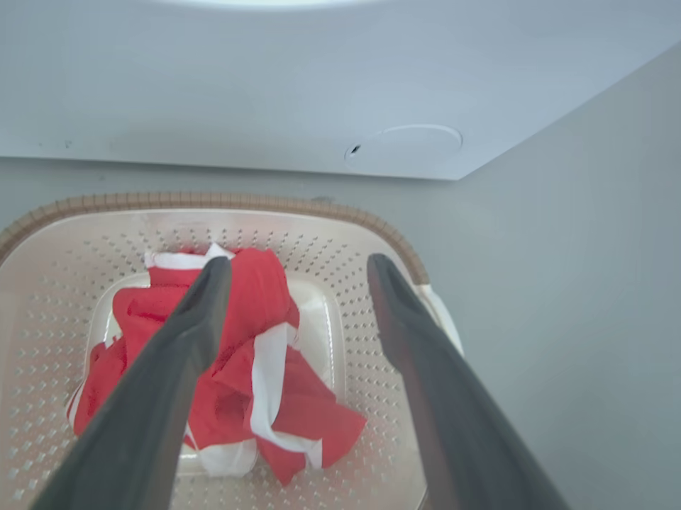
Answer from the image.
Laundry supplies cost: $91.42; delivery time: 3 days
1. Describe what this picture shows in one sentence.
A gripper's two dark fingers are held over a pale perforated basket with crumpled red and white fabric inside.
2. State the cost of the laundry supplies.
The laundry supplies cost $91.42.
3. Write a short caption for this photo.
Red and white fabric in a basket
4. What's the distance from my viewpoint to the basket at x=175, y=201 (inches)? Roughly is fine. Leave out the unit.
9
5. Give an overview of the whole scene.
A pale, perforated basket with a tan rim sits on a grey floor, holding crumpled red fabric with white bands. A large white object with a flat edge and a round outline on its face stands just behind it. Two dark gripper fingers reach in from the bottom of the view.
